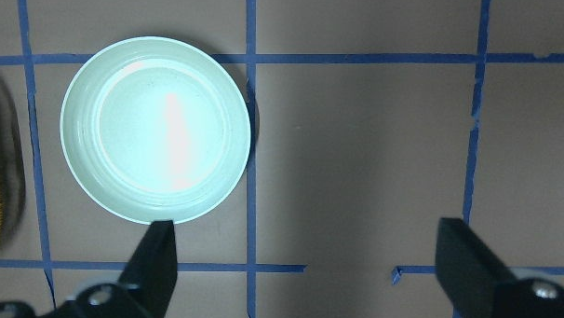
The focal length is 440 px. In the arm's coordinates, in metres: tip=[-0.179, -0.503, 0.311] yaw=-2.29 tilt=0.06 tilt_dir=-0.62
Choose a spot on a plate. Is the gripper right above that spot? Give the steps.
Plate: pixel (155, 121)
Where the gripper would land: (293, 119)
Gap right in the picture ≈ -0.147 m
Gap up in the picture ≈ 0.002 m
Picture right, in the arm's axes = (cos(yaw), sin(yaw)) = (cos(-2.29), sin(-2.29)) = (-0.659, -0.752)
Picture up, in the arm's axes = (-sin(yaw), cos(yaw)) = (0.752, -0.659)
Move = gap right * picture right + gap up * picture up = -0.147 * (-0.659, -0.752) + 0.002 * (0.752, -0.659) = (0.098, 0.109) m
Target = tip + move = (-0.179, -0.503) + (0.098, 0.109) = (-0.081, -0.394) m
Length of the move = sqrt(0.098^2 + 0.109^2) = 0.147 m
Lined up (within 0.02 m)? 0.147 >= 0.02, so no
